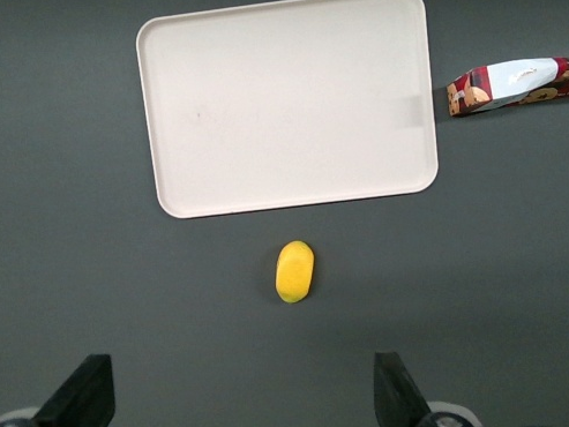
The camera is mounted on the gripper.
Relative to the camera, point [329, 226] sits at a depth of 596 millimetres.
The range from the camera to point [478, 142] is 583 millimetres.
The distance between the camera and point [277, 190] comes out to 592 millimetres.
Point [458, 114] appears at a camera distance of 578 millimetres.
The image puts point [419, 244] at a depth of 597 millimetres.
